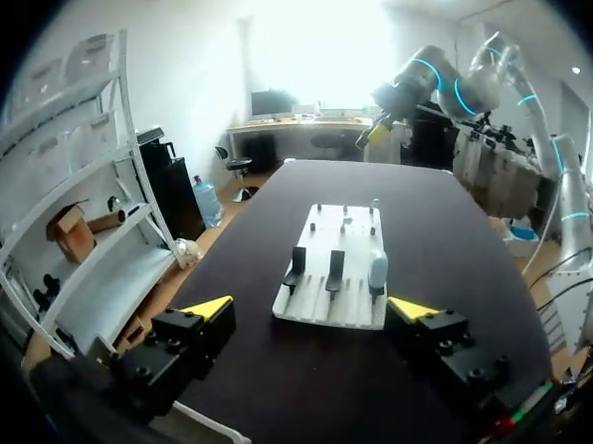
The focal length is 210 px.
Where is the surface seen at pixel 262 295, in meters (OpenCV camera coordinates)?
(-0.053, 0.112, 0.304)

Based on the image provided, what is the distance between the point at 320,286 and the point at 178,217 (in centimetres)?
161.3

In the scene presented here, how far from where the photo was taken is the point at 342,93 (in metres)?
2.104

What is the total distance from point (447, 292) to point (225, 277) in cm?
37.3

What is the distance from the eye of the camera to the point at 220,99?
213.8cm

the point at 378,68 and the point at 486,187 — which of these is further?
the point at 378,68

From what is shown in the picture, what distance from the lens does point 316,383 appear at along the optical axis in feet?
0.604

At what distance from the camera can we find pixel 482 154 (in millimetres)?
1363

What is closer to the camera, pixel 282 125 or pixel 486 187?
pixel 486 187

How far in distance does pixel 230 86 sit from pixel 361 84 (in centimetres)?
172.3

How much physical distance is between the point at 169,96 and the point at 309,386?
222.9 centimetres

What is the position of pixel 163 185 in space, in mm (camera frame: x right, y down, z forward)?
(-1025, -283, 1361)

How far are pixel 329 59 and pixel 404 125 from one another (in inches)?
55.61

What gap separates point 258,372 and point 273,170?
9.119ft

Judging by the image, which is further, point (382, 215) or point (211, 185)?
point (211, 185)

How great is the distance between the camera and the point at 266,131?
2.570 m

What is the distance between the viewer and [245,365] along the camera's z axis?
0.689ft

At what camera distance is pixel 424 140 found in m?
1.410

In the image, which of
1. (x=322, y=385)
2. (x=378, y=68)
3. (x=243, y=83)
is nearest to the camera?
(x=322, y=385)

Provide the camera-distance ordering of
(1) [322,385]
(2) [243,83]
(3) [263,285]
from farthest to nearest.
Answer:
(2) [243,83] > (3) [263,285] > (1) [322,385]

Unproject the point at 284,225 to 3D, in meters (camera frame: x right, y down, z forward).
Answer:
(-0.027, 0.009, 0.454)

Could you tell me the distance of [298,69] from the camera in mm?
2344

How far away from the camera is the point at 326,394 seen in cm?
17.1
